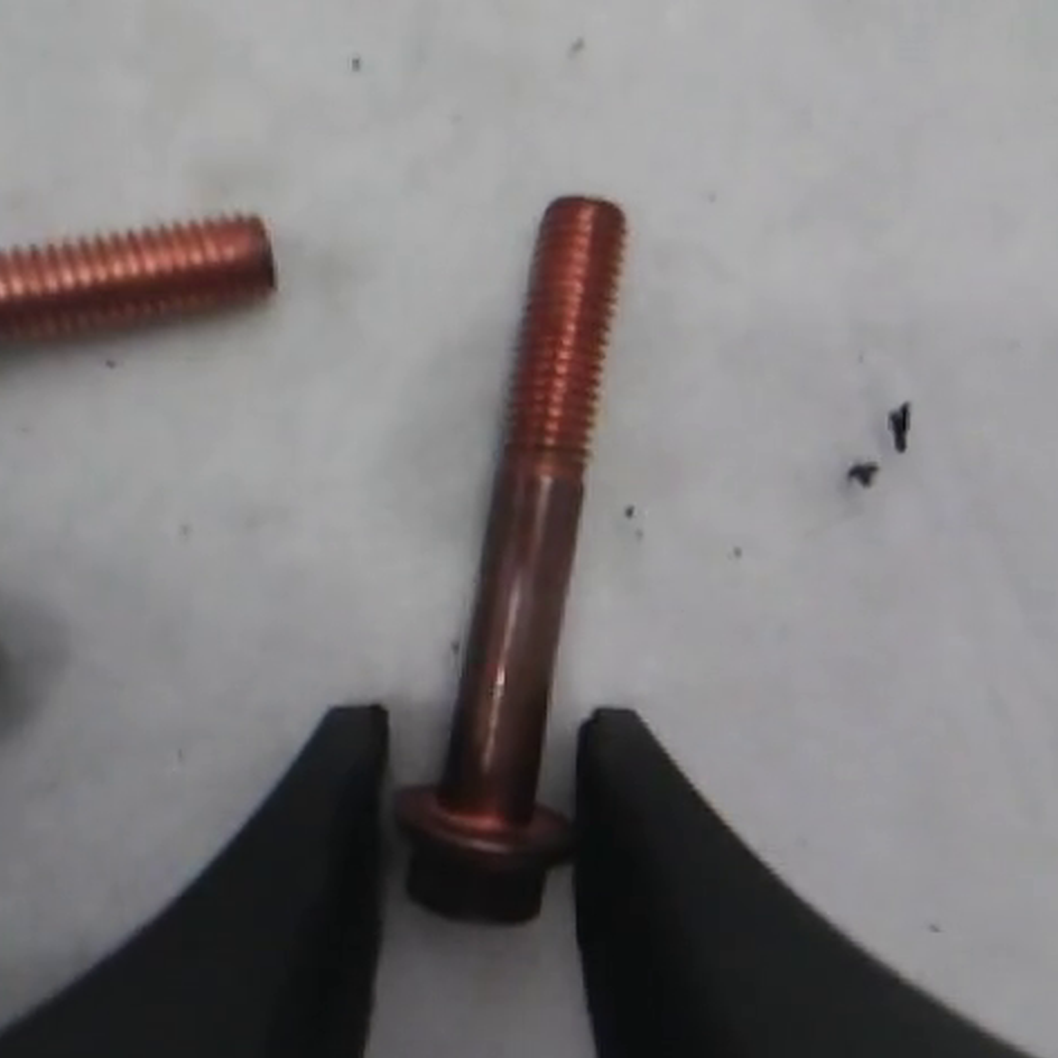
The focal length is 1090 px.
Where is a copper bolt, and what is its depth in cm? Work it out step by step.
Position in the image: (514, 608)
Opposite edges: (474, 917), (538, 227)
Size in the image = √((538 − 474)² + (917 − 227)²) = 693 px
True size ≈ 6.7 cm
Distance from the camera = focal length × true size / size in the image = 1090 × 6.7 / 693 = 10.5 cm
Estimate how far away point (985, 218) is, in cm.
11.7
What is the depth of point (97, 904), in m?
0.11
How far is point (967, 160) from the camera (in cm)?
11.6
